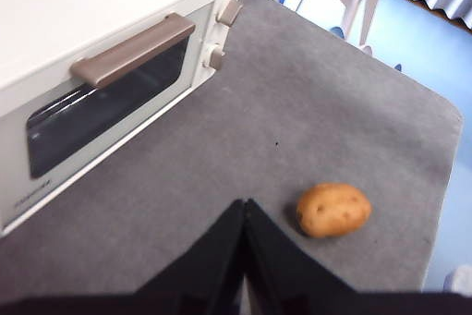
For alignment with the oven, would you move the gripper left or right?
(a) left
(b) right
a

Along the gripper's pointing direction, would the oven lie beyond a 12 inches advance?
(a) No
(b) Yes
a

